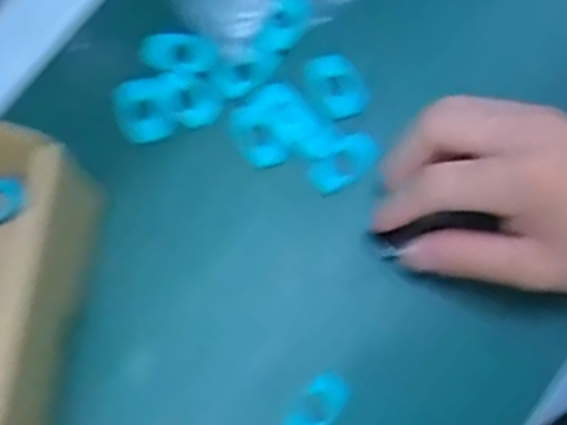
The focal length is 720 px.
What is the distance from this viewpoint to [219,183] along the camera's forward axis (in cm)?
35.2

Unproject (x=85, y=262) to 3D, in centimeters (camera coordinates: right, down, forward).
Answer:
(-9.1, 2.3, 32.8)

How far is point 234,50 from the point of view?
1.181 ft

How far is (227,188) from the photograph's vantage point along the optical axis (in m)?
0.351

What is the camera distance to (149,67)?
36.9 cm

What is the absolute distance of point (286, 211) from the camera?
0.348 m

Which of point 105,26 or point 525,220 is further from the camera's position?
point 105,26

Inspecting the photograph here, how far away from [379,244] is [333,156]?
5.1 cm

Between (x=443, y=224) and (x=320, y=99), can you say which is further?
(x=320, y=99)

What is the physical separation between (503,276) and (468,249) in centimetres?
1.9

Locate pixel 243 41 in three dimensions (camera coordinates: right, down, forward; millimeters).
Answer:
(-20, -84, 360)

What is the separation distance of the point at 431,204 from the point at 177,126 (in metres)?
0.130

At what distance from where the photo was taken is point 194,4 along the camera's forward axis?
355 mm

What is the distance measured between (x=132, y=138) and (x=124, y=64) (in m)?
0.042

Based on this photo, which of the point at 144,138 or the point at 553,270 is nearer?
the point at 553,270

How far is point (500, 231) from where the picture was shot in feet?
1.007

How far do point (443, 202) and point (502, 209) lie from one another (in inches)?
0.95

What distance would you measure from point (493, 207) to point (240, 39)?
15.0cm

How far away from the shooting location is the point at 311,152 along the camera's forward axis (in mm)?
354

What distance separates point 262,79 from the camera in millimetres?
357

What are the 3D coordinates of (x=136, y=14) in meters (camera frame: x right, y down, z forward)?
(-0.074, -0.099, 0.363)
